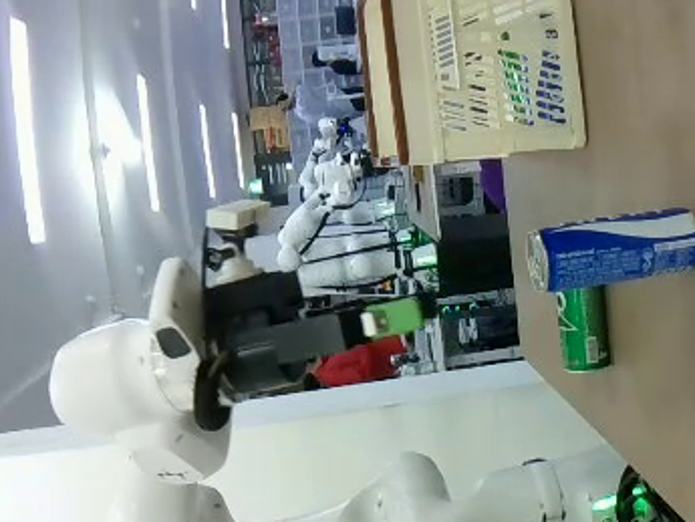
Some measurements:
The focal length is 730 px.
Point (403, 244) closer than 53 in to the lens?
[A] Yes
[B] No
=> [B] No
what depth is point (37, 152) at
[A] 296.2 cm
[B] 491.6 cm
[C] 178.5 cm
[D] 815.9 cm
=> [A] 296.2 cm
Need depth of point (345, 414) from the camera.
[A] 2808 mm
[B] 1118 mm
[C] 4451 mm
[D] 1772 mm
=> [D] 1772 mm
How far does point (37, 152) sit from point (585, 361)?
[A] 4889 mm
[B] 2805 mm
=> [B] 2805 mm
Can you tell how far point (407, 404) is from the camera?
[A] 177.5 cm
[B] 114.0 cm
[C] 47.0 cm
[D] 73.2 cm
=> [A] 177.5 cm
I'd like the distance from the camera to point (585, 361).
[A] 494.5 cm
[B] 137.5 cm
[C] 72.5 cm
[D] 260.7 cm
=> [C] 72.5 cm
